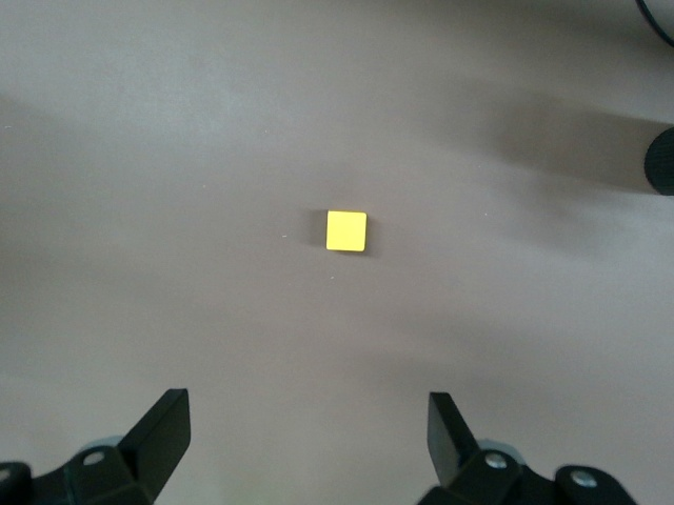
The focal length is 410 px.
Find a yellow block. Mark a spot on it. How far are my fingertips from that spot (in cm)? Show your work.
Where the fingertips would meet: at (312, 402), depth ~ 16.4 cm
Yellow block: at (348, 225), depth ~ 52.2 cm
Forward = object depth - fingertip depth = 52.2 - 16.4 = 35.8 cm
Right of the fingertips ~ 2.1 cm
Down from the fingertips ~ -9.6 cm
Total distance = sqrt(forward**2 + right**2 + down**2) = sqrt(35.8**2 + 2.1**2 + (-9.6)**2) = 37.1 cm
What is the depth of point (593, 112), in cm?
54.6
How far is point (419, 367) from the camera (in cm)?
60.3
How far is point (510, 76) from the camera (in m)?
0.540
